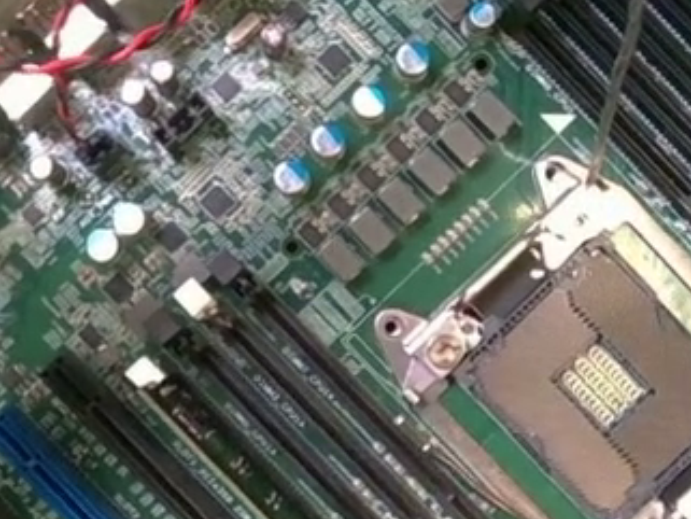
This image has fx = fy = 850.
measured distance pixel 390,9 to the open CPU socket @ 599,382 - 10.9 centimeters
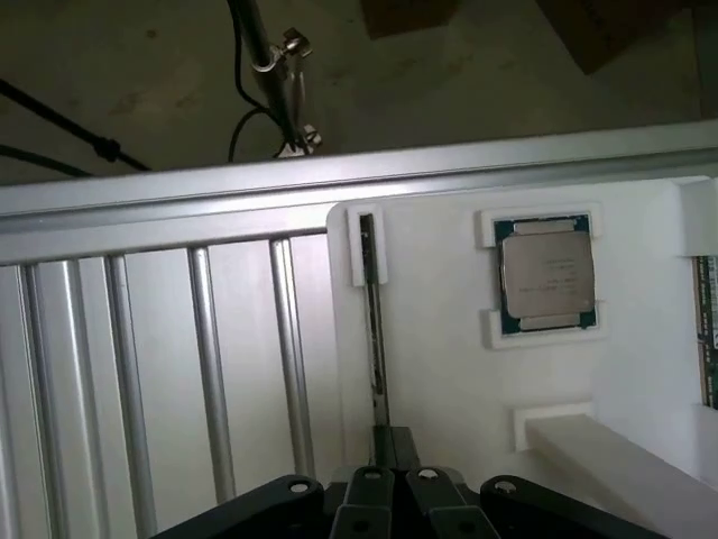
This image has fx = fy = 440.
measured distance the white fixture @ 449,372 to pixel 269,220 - 11.3 centimeters
